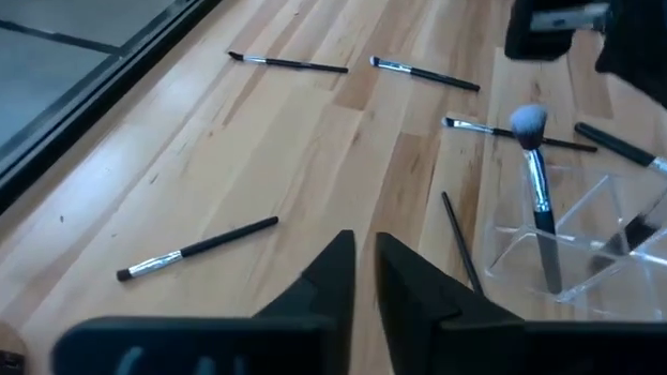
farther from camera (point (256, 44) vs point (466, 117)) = point (256, 44)
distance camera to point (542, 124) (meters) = 0.217
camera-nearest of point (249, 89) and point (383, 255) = point (383, 255)
